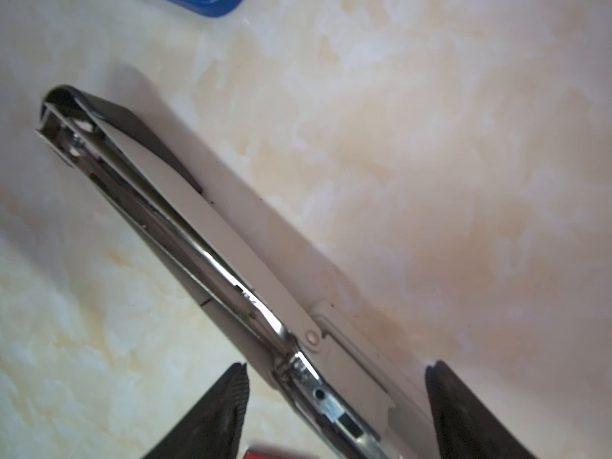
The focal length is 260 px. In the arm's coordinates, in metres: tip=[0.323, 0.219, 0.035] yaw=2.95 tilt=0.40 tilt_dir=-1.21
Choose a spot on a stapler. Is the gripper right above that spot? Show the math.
Stapler: at (217, 246)
Going straight down, the gripper lands at: (333, 377)
Gap right in the image ≈ -0.047 m
Gap up in the image ≈ 0.043 m
Image right, in the arm's axes = (cos(yaw), sin(yaw)) = (cos(2.95), sin(2.95)) = (-0.982, 0.190)
Image up, in the arm's axes = (-sin(yaw), cos(yaw)) = (-0.190, -0.982)
Move = gap right · image right + gap up · image up = -0.047 · (-0.982, 0.190) + 0.043 · (-0.190, -0.982) = (0.038, -0.051) m
Target = tip + move = (0.323, 0.219) + (0.038, -0.051) = (0.361, 0.168) m
Length of the move = √(0.038² + (-0.051)²) = 0.064 m
Lined up (within 0.02 m)? 0.064 ≥ 0.02, so no
